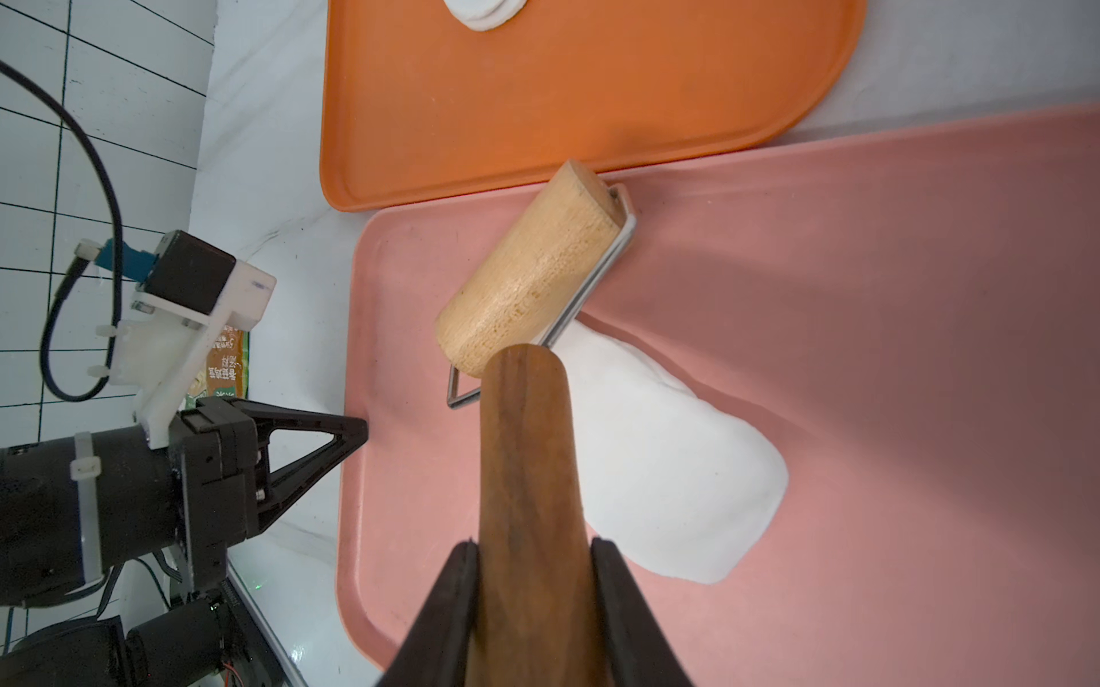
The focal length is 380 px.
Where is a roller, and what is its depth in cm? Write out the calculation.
Position in the image: (530, 280)
Edges: (488, 256), (568, 322)
Size in the image = sqrt((568 - 488)^2 + (322 - 256)^2) = 104 px
True size ≈ 4.4 cm
Distance = focal length * true size / size in the image = 380 * 4.4 / 104 = 16.1 cm
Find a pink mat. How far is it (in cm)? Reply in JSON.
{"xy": [894, 297], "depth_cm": 12.8}
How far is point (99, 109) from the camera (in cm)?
40.9
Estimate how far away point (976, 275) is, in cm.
11.9
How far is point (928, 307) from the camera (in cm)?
12.4
